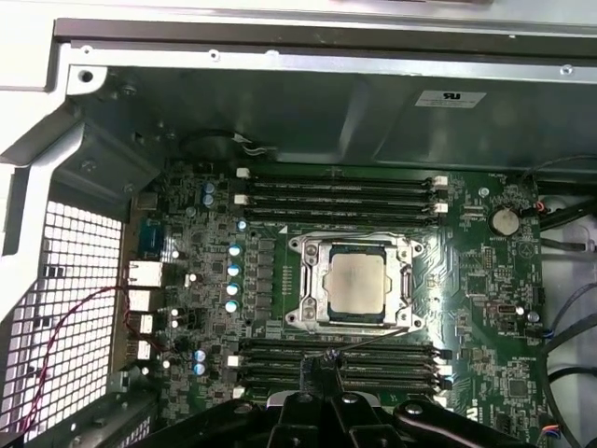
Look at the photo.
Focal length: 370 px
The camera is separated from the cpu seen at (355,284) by 0.274m.
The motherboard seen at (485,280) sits 0.283m from the camera.
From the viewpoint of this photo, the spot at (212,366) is 0.274m away.
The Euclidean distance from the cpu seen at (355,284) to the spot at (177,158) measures 0.170m.
